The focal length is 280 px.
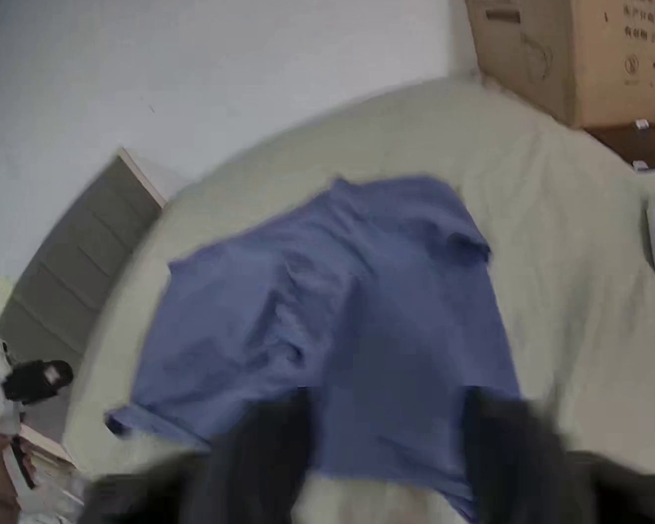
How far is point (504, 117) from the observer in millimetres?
454

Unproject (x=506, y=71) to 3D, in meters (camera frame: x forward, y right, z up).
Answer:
(0.548, 0.460, 0.542)

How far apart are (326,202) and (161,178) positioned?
3.734 ft

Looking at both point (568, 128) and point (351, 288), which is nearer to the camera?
point (351, 288)

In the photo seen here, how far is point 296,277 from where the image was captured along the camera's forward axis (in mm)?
382

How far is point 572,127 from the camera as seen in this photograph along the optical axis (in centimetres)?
35.1

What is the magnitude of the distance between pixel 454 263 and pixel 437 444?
163 mm

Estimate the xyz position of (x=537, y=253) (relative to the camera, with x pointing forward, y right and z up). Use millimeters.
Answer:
(246, 226, 12)

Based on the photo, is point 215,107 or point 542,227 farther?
point 215,107

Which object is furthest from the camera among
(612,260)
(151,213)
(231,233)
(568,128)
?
(151,213)

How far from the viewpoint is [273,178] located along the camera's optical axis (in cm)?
69.4

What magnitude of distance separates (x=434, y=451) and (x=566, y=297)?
7.66 inches

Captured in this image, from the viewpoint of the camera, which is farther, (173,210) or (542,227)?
(173,210)

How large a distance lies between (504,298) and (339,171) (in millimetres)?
413

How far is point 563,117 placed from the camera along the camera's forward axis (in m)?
0.369

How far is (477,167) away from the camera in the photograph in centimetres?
37.9

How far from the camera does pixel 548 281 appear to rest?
0.222 m

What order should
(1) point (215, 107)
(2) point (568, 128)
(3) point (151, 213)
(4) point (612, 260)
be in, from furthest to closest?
(3) point (151, 213) > (1) point (215, 107) > (2) point (568, 128) > (4) point (612, 260)

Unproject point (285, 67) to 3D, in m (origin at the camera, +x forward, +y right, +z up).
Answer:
(0.851, -0.179, 0.685)

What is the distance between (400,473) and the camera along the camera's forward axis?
0.565ft

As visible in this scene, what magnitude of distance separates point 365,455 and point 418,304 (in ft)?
0.468

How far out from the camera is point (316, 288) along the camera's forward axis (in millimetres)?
327

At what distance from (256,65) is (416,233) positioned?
951 millimetres
